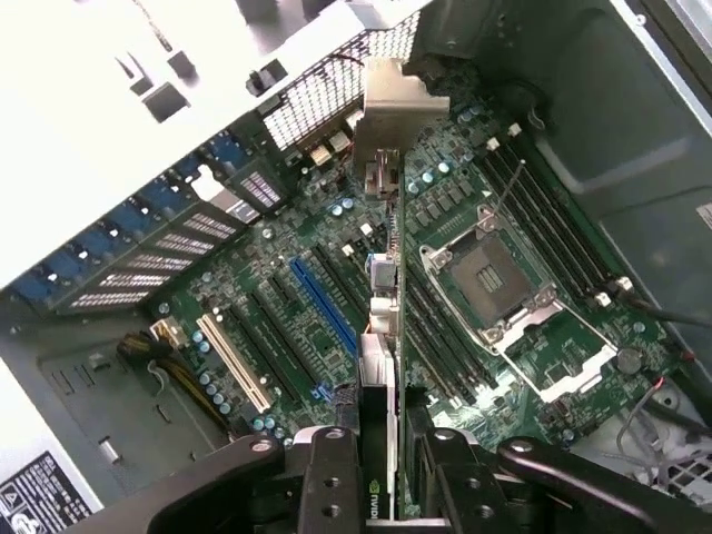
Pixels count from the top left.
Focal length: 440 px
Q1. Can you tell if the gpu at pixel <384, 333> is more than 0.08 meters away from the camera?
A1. yep

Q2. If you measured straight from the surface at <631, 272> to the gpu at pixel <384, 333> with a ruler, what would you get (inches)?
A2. roughly 10.7 inches

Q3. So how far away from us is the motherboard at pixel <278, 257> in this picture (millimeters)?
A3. roughly 343 millimeters

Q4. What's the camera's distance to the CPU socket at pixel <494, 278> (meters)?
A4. roughly 0.340 meters

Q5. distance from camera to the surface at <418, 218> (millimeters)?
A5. roughly 336 millimeters

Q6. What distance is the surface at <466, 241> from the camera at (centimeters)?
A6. roughly 34.0 centimeters

